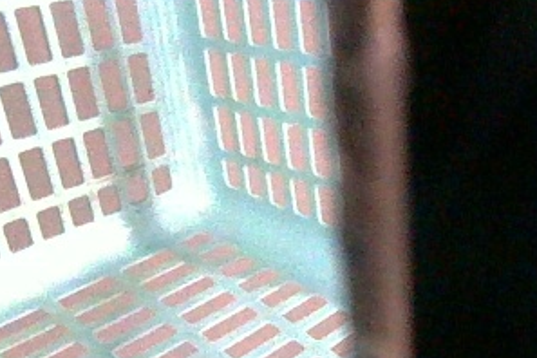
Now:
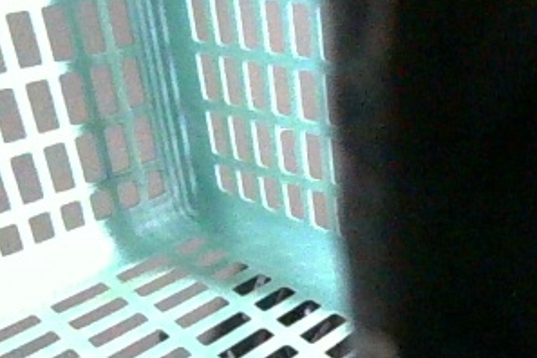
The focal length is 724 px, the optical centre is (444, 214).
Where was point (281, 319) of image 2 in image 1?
[287, 315]
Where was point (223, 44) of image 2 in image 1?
[231, 40]
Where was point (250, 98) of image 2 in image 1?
[257, 94]
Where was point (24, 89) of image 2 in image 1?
[33, 84]
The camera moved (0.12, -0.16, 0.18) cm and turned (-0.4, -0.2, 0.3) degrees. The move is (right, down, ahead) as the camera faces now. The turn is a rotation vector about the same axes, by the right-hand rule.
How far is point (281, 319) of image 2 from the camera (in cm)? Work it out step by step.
Match in image 1: (287, 315)
Lens distortion: small
Corrected for the turn = (287, 315) rotated by (0.4, 0.2, -0.3) degrees = (290, 311)
Shift in x = 290 - 281 = 9 px, too small to triangulate
Estimated depth: about 28.4 cm
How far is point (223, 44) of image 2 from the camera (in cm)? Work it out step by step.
Match in image 1: (231, 40)
Lens distortion: small
Corrected for the turn = (231, 40) rotated by (0.4, 0.2, -0.3) degrees = (232, 36)
Shift in x = 232 - 223 = 9 px, too small to triangulate
Estimated depth: about 29.5 cm
